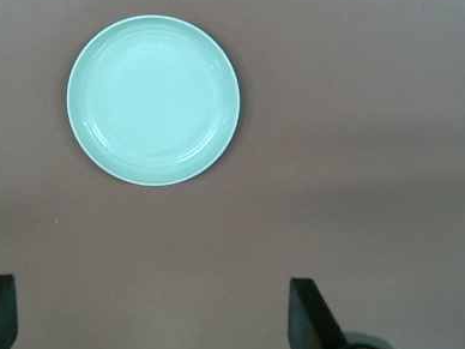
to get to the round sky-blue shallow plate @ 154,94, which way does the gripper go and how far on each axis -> 0.025 m left, then 0.044 m up, then 0.394 m forward
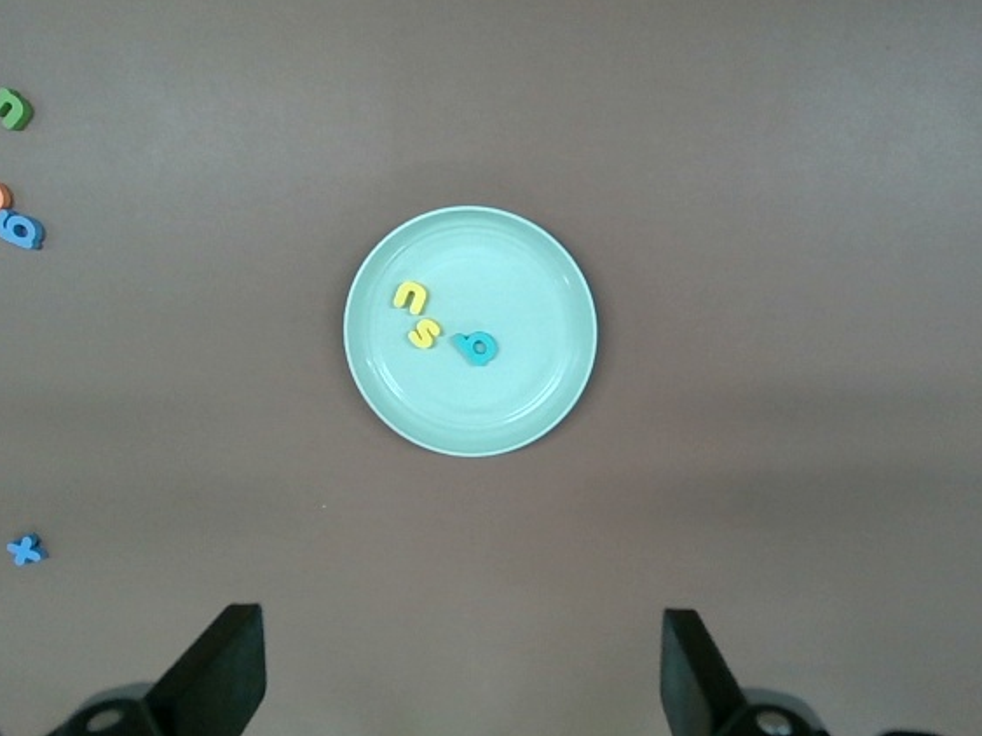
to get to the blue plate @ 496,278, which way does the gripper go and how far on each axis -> 0.000 m right, then 0.095 m up, then 0.387 m forward
